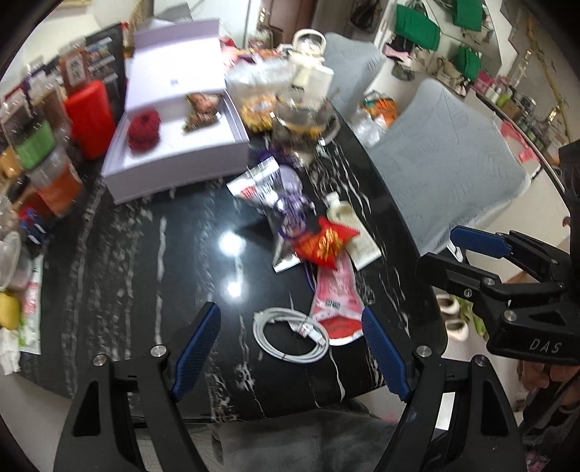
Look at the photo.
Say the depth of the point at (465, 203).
about 394 millimetres

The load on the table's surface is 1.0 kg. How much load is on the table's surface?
The load on the table's surface is 1.0 kg.

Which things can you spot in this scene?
I can see a dark table with a coiled cable, shiny packets, an open box and a glass mug, along with jars, grey chairs and black gripper arms with blue tips.

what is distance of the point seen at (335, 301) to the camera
about 234 millimetres

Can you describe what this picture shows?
A gripper with blue-tipped fingers reaches over a dark, floral-patterned table scattered with packets, a looped cable and an open box, with grey chairs around it.

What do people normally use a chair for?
A chair is normally used for sitting on.

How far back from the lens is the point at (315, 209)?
about 313 millimetres

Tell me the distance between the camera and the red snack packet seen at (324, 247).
about 240 millimetres

